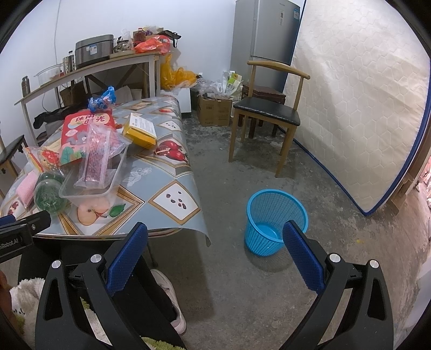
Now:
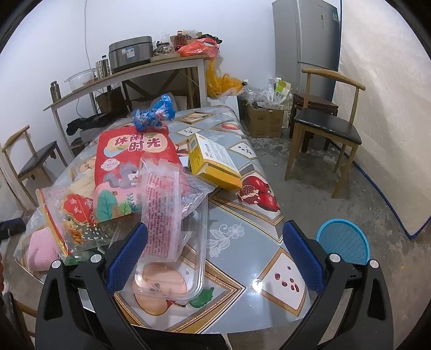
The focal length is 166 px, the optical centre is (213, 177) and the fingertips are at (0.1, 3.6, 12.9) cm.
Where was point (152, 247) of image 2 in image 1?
[90, 176]
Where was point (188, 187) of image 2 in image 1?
[115, 140]
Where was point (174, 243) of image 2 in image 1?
[103, 172]
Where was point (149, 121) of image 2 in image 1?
[98, 105]
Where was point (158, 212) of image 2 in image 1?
[95, 152]
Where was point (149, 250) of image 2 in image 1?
[88, 178]
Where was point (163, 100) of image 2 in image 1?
[109, 90]
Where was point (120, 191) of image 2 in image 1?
[76, 146]
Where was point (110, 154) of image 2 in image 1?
[72, 127]
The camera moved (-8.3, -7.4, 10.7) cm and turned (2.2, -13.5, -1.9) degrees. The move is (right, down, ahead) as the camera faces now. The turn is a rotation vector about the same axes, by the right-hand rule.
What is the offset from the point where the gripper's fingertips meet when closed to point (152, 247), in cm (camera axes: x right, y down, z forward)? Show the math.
Same point in image 1: (90, 176)
Lens distortion: too large to triangulate
Depth by eye ≈ 15.9 cm
Right of the camera ≈ -6.5 cm
Down from the camera ≈ 7.4 cm
Offset = (right, down, depth) − fingertips = (-6.5, 7.4, 15.9) − (0.1, 3.6, 12.9) = (-6.6, 3.8, 3.0) cm
Is that point where the fingertips would close? no
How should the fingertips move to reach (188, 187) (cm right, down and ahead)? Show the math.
Same point in image 1: (115, 140)
Lens distortion: too large to triangulate
Depth by eye ≈ 19.3 cm
Right of the camera = (x − centre x) × depth ÷ focal length = (188 − 213) × 19.3 ÷ 166 = -2.9 cm
Down from the camera = (y − centre y) × depth ÷ focal length = (187 − 177) × 19.3 ÷ 166 = 1.2 cm
Offset = (right, down, depth) − fingertips = (-2.9, 1.2, 19.3) − (0.1, 3.6, 12.9) = (-3.0, -2.4, 6.4) cm
Is that point where the fingertips would close? no
